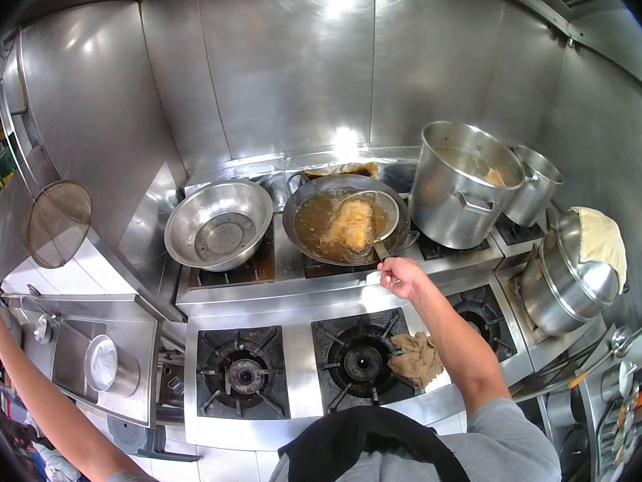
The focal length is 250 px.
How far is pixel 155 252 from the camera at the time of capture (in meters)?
0.66

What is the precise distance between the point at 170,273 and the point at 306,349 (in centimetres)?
52.2

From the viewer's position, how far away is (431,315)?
0.42 meters

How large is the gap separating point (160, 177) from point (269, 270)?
51.0cm

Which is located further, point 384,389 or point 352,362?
point 352,362

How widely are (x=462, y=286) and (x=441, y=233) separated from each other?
0.25 metres

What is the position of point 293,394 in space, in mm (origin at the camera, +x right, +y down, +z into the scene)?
(-83, 449, 623)

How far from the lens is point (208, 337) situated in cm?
73.2

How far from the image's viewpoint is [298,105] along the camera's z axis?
2.827 ft

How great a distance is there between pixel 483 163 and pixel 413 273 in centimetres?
62.3

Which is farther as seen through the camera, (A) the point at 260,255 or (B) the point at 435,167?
(A) the point at 260,255

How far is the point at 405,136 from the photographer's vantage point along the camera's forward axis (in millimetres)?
968

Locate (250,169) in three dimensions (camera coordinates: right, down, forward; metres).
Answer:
(-0.273, -0.273, 0.899)

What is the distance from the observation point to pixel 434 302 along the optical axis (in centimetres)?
42.6

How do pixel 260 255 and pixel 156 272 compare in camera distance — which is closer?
pixel 156 272

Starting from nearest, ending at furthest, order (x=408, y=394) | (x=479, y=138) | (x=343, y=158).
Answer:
(x=408, y=394) → (x=479, y=138) → (x=343, y=158)

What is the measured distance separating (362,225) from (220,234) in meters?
0.47

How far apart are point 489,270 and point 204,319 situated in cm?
116.4

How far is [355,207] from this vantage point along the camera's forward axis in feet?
2.71

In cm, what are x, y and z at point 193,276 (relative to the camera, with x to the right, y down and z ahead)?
(-42.4, 11.7, 73.7)

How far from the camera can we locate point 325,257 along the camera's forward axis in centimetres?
70.3

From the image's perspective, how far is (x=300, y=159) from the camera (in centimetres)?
92.8

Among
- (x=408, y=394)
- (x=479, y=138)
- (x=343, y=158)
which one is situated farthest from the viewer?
(x=343, y=158)
